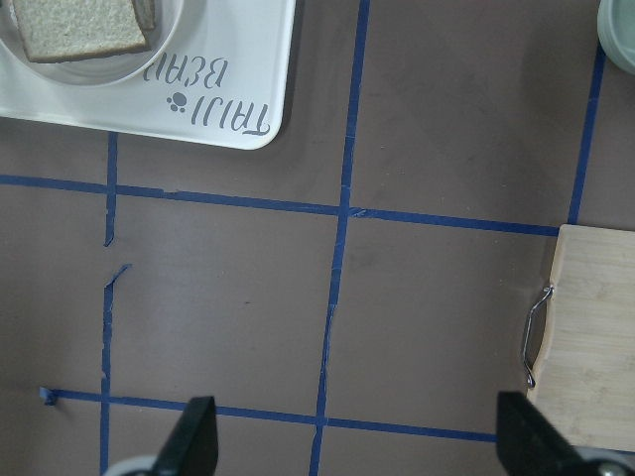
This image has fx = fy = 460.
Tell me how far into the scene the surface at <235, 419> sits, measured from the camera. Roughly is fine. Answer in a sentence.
Its depth is about 52 centimeters.

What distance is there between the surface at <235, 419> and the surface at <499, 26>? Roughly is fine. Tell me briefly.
Around 50 centimeters.

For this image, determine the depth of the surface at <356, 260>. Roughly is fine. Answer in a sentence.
I'd say 49 centimeters.

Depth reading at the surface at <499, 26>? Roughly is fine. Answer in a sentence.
I'd say 45 centimeters.

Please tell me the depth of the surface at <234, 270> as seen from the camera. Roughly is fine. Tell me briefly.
49 centimeters, roughly.

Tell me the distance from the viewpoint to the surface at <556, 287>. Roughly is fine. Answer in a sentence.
The surface at <556, 287> sits about 48 centimeters away.

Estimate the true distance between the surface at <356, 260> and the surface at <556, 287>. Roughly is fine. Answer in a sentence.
It comes to 21 centimeters.

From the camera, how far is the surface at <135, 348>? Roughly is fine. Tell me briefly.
Estimated at 51 centimeters.

